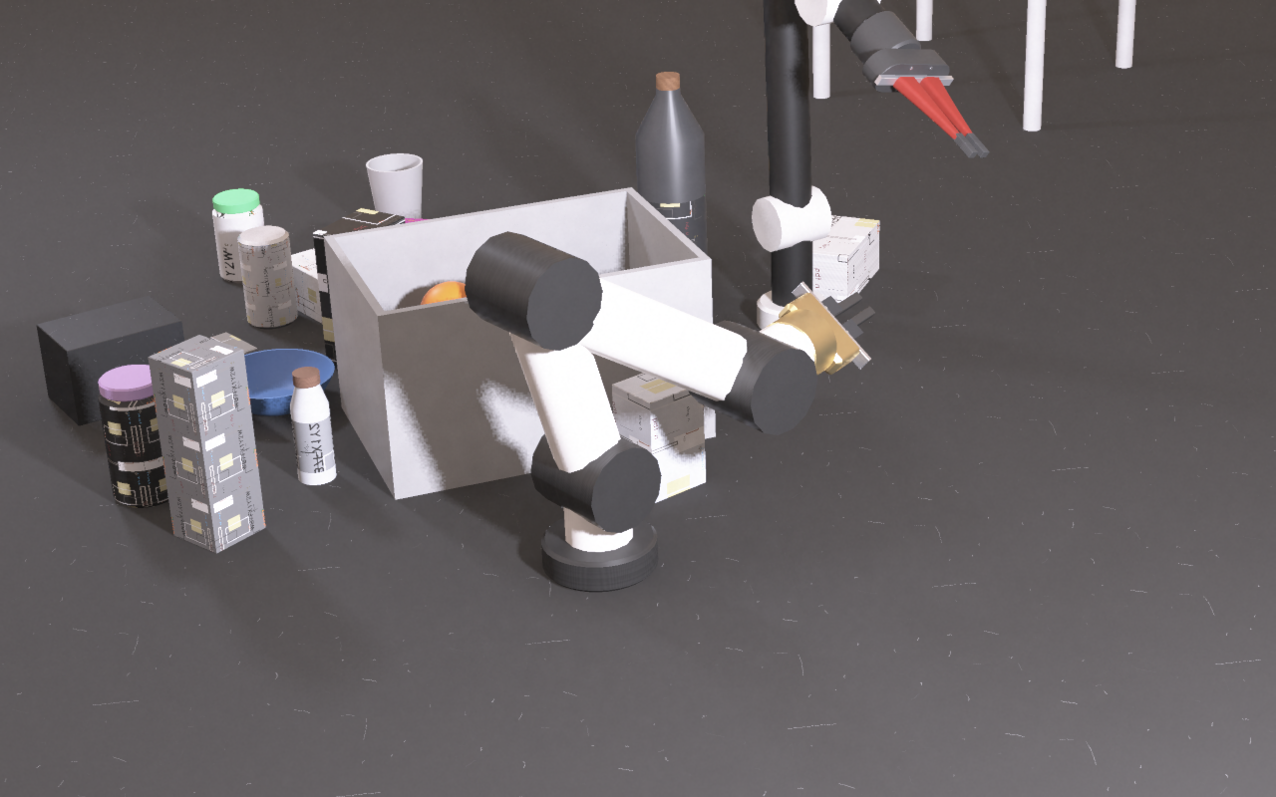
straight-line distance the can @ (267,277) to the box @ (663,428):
0.7 metres
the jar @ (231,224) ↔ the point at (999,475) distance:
1.1 metres
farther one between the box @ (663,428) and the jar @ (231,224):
the jar
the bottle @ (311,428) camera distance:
2.4 metres
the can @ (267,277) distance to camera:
2.8 metres
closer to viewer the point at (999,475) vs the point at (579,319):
the point at (579,319)
